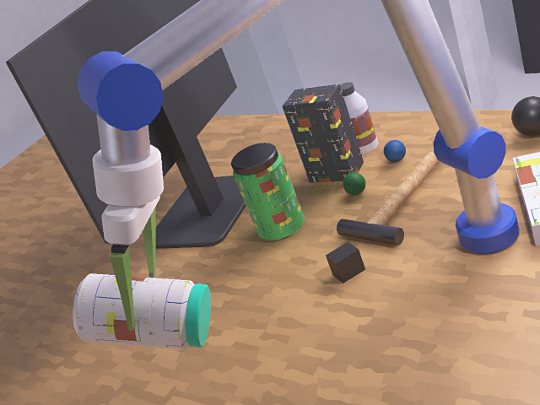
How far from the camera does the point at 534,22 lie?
2960mm

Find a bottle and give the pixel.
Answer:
(359, 118)

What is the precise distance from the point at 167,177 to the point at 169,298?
0.810m

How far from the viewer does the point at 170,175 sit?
1.632m

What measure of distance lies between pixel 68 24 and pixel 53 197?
682mm

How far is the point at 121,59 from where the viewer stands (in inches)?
28.52

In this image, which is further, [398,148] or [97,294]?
[398,148]

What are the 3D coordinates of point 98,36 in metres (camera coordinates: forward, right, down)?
(1.197, -0.271, -0.262)

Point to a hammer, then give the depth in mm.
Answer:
(389,208), 1210 mm

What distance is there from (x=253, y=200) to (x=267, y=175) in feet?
0.174

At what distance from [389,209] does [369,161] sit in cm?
20.9

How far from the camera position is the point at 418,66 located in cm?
93.3

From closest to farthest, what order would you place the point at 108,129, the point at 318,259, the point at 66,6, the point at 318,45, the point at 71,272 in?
1. the point at 108,129
2. the point at 318,259
3. the point at 71,272
4. the point at 318,45
5. the point at 66,6

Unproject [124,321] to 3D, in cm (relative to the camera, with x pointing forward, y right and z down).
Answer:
(84.0, -16.1, 13.2)

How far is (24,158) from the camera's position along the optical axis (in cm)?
201.8

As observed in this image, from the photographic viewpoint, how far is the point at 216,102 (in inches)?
58.74

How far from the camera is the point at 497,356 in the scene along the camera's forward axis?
0.912m

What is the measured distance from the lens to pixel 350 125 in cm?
135.5

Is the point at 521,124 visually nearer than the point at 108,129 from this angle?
No
